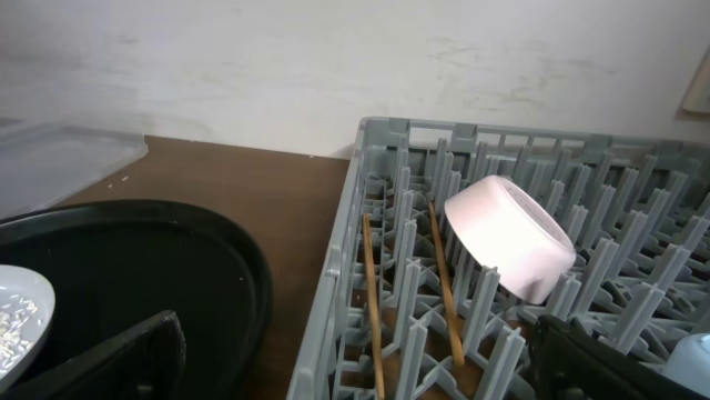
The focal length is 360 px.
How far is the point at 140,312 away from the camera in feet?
1.059

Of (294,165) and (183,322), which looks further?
(294,165)

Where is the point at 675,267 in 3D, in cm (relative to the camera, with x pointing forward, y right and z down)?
(30.0, 27.2, 5.8)

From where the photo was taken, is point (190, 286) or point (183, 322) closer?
point (183, 322)

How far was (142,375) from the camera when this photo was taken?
7.9 cm

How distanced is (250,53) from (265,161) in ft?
0.595

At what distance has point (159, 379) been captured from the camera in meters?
0.084

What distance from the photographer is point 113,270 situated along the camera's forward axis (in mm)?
369

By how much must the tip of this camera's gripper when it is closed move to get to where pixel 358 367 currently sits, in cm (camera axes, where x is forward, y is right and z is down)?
(17.0, 0.5, 8.9)

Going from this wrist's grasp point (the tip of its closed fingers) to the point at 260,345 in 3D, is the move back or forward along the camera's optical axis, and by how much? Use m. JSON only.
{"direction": "forward", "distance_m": 0.191}

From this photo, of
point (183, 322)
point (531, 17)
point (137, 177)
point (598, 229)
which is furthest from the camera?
point (137, 177)

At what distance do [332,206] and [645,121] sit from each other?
476 mm

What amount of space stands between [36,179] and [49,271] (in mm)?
241

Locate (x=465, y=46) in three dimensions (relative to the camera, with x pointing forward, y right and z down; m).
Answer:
(0.530, 0.168, -0.225)

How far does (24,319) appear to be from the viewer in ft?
0.946

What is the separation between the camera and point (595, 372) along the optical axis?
6.9 centimetres

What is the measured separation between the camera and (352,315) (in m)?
0.304

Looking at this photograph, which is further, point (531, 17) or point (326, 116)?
point (326, 116)

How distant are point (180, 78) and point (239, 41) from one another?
141mm

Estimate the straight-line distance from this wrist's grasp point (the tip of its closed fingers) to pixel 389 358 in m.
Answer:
0.203

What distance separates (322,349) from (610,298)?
0.306 meters

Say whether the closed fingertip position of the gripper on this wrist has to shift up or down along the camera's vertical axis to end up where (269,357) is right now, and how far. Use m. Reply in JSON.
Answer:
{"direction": "down", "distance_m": 0.093}

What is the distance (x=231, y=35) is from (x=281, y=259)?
1.338 feet

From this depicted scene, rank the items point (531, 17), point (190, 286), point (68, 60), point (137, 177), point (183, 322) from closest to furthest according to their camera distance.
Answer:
point (183, 322)
point (190, 286)
point (531, 17)
point (137, 177)
point (68, 60)

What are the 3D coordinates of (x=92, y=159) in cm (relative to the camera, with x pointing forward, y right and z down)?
(58.4, -42.4, -6.4)

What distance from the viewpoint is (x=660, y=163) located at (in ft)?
1.632

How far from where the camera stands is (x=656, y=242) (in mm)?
436
